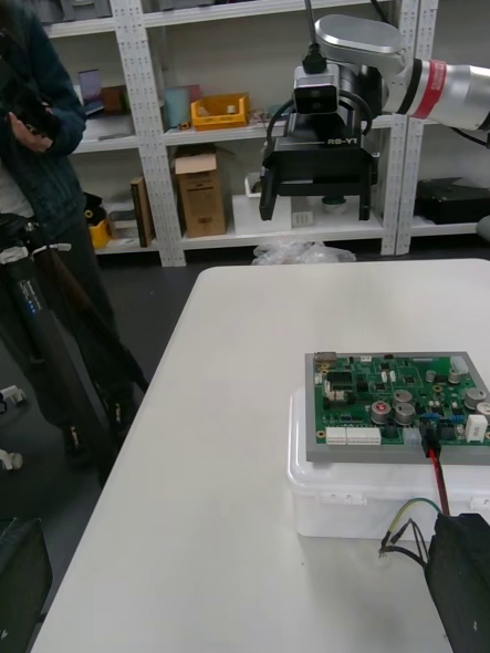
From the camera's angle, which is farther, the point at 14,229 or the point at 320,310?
the point at 320,310

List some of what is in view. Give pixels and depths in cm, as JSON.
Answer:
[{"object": "board", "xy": [403, 404], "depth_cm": 43.2}]

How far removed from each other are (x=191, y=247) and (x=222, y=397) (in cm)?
222.8

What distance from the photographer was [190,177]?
8.709ft

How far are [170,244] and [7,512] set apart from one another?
1.874 metres

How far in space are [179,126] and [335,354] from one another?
250.1 centimetres

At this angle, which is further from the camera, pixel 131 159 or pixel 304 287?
pixel 131 159

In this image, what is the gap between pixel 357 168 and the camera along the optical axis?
44.8 cm

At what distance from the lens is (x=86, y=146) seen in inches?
102.43

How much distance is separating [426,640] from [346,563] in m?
0.098

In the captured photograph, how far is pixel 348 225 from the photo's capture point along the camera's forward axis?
2840mm

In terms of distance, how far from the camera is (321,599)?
0.436m

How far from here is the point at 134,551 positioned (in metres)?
0.499

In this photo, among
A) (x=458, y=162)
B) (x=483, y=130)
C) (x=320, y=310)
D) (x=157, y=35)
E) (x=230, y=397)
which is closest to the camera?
(x=483, y=130)

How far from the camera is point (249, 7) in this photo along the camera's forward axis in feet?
7.119

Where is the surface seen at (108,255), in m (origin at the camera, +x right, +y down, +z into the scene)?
(-0.968, -0.507, 3.109)

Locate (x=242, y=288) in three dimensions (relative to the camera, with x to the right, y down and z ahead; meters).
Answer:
(-0.005, -0.094, 1.083)

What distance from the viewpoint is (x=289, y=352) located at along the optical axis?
82.6cm
